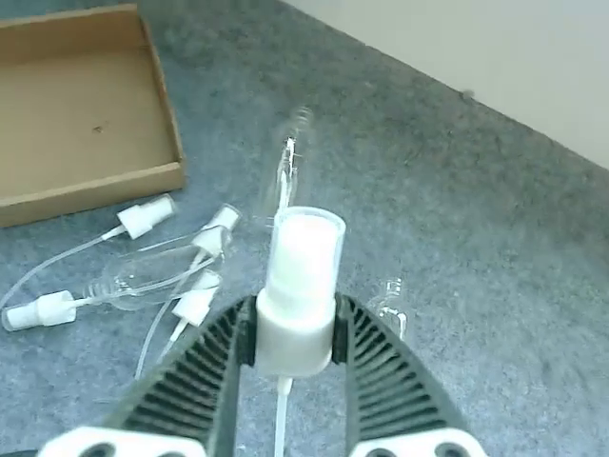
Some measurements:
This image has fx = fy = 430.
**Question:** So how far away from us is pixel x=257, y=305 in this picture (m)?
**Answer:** 0.125 meters

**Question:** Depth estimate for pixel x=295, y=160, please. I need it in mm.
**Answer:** 378 millimeters

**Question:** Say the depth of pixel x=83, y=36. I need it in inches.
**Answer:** 13.9 inches

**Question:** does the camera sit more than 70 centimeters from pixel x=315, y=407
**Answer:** no

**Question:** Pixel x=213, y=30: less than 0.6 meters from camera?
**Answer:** yes

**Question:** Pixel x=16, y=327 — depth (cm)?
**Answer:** 29.9 centimeters

